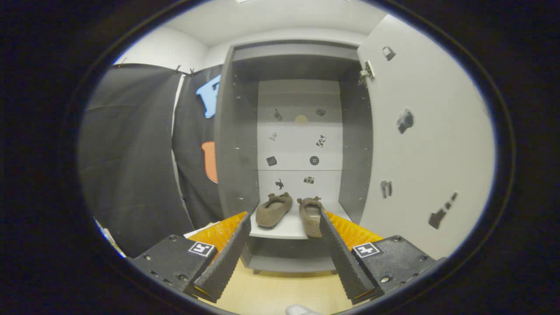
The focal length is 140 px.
Distance (the shoe cabinet at (236, 144), the shelf at (284, 229)):
306 millimetres.
Distance (the spot at pixel (277, 183), the spot at pixel (282, 138)):
206 millimetres.
Distance (the spot at pixel (340, 75), the spot at pixel (357, 78)):
139 millimetres.
Distance (the spot at pixel (336, 209), the spot at pixel (201, 178)):
778 millimetres.
closer: the shoe cabinet at (236, 144) or the spot at pixel (307, 250):
The shoe cabinet at (236, 144).
